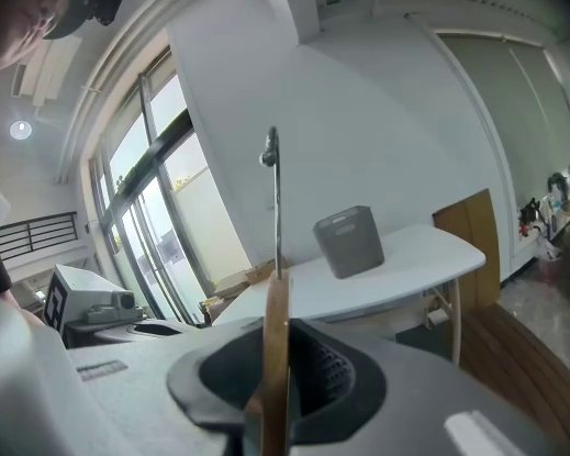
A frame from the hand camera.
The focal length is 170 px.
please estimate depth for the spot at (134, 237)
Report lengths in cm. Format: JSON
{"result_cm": 223.7}
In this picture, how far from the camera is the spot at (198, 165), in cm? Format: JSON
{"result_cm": 175.7}
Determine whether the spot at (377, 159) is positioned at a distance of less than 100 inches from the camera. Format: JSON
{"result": true}
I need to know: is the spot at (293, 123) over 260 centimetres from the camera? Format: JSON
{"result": false}
